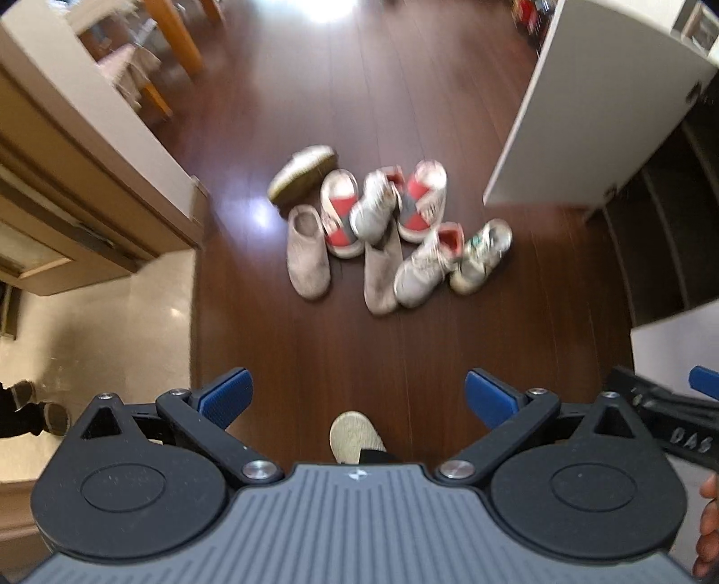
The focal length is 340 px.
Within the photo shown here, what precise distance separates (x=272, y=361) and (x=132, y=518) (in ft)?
2.86

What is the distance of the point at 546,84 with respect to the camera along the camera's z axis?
40.9 cm

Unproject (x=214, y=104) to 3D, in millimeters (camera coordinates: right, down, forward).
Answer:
(-623, -817, 1158)

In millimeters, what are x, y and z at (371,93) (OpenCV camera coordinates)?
(38, -766, 1095)

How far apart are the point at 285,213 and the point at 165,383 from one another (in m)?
0.64

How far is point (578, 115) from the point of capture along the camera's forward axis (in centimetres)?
46.5

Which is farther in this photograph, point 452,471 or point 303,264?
point 303,264

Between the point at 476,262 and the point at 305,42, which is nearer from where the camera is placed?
the point at 476,262

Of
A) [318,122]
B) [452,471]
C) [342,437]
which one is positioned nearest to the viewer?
[452,471]

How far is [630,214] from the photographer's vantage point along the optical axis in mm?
758

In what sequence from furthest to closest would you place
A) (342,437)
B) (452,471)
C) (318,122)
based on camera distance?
(318,122) > (342,437) > (452,471)

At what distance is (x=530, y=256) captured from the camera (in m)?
0.90

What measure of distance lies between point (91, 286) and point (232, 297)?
665 mm

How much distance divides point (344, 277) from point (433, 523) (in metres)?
0.88

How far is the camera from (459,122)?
1.03 meters

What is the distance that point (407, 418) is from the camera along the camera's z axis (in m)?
0.82

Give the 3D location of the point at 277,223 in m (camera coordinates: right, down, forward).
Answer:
(-0.252, -0.224, 0.978)

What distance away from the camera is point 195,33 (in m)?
1.40

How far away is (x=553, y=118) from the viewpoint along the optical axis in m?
0.48

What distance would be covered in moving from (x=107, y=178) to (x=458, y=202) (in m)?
0.94

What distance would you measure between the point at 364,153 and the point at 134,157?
69.6 centimetres

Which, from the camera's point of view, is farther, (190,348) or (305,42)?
(305,42)

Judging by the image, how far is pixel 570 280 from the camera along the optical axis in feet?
2.86
